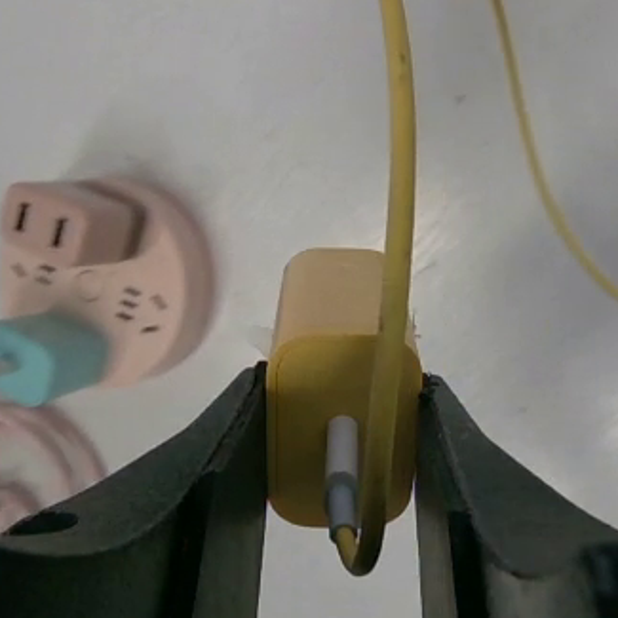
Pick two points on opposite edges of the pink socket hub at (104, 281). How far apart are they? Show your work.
Physical span ≈ 9.9 cm
Opposite edges: (2, 281), (212, 281)
Apparent span = 212 - 2 = 210 px
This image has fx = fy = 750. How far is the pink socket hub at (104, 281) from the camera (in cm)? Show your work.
Distance = focal length × physical span / apparent span = 750 × 9.9 / 210 = 35.4 cm
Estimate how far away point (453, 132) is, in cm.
33.5
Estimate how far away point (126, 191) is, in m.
0.360
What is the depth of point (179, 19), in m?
0.354
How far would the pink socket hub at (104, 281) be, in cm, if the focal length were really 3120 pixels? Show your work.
Distance = focal length × physical span / apparent span = 3120 × 9.9 / 210 = 147.1 cm
